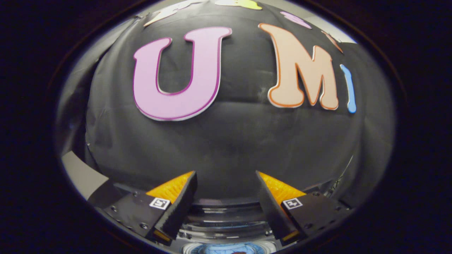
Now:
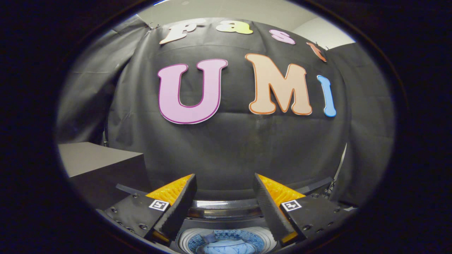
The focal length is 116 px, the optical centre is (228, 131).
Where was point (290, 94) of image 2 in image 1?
[319, 82]
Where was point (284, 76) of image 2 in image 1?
[311, 57]
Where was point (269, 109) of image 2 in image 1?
[296, 100]
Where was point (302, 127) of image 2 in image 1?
[327, 126]
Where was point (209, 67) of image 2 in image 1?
[203, 37]
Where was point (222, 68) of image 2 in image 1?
[223, 37]
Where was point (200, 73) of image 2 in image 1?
[189, 46]
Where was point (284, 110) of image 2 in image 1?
[313, 102]
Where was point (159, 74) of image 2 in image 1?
[135, 55]
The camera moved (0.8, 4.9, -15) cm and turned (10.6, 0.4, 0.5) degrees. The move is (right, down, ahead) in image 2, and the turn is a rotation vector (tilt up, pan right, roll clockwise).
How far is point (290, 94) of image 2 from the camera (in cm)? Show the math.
Same point in image 1: (319, 82)
Lens distortion: too large to triangulate
Depth: about 41.8 cm
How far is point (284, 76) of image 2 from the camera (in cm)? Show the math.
Same point in image 1: (311, 57)
Lens distortion: too large to triangulate
Depth: about 41.2 cm
